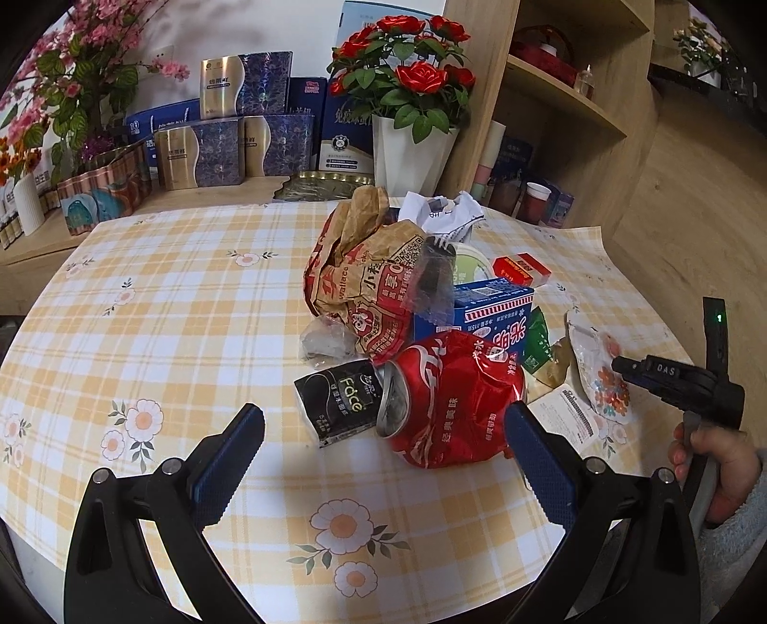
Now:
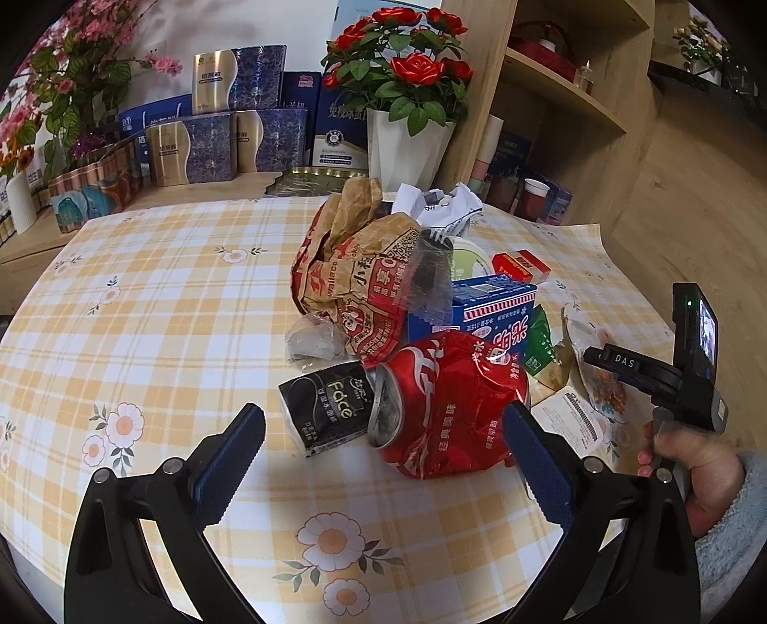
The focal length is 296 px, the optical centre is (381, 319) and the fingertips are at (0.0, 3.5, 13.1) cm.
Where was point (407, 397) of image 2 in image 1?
[413, 391]
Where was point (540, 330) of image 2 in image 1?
[538, 330]
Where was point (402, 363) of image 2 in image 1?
[409, 360]
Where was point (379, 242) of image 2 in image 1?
[387, 249]
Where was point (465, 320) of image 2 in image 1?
[466, 321]
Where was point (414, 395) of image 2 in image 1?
[419, 389]
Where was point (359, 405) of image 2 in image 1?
[369, 399]
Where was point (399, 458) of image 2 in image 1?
[405, 447]
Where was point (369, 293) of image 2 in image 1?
[378, 296]
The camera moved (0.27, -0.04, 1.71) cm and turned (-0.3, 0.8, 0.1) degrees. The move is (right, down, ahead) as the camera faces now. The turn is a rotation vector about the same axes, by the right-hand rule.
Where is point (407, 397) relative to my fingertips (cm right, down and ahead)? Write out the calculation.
In image 1: (413, 391)
Lens distortion: small
With the camera's turn undone = (413, 391) rotated by (0.3, -0.8, -0.1) degrees = (409, 389)
Shift in y = 389 - 397 = -8 px, too small to triangulate
Depth by eye ~ 14.5 cm
Right of the camera = (x - centre x) * depth / focal length = (407 - 381) * 14.5 / 296 = 1.3 cm
Down from the camera = (y - centre y) * depth / focal length = (397 - 319) * 14.5 / 296 = 3.8 cm
Offset = (right, down, depth) - fingertips = (1.3, 3.8, 14.5) - (0.0, 3.5, 13.1) = (1.3, 0.3, 1.4) cm
Between the fingers? maybe
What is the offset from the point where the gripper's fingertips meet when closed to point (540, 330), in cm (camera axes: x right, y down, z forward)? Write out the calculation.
In image 1: (538, 330)
Lens distortion: too large to triangulate
Depth by eye ~ 24.6 cm
Right of the camera ~ 14.7 cm
Down from the camera ~ 1.0 cm
Offset = (right, down, depth) - fingertips = (14.7, 1.0, 24.6) - (0.0, 3.5, 13.1) = (14.7, -2.5, 11.5) cm
Between the fingers? no
